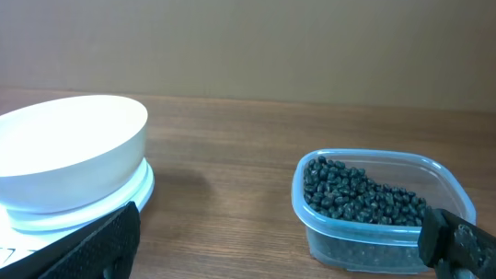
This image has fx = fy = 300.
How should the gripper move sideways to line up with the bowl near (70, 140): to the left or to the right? left
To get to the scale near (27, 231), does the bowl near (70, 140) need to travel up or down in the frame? down
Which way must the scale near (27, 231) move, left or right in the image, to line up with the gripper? right
